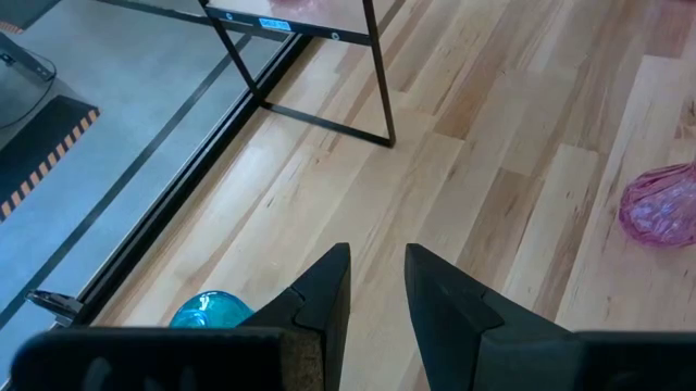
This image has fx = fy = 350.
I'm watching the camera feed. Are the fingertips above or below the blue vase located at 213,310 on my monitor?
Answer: above
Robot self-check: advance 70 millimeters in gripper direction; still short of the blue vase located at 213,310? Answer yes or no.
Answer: yes
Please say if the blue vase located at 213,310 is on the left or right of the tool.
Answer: left
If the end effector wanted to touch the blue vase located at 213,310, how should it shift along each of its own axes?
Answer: left: 113 millimeters, then down: 113 millimeters, then forward: 122 millimeters
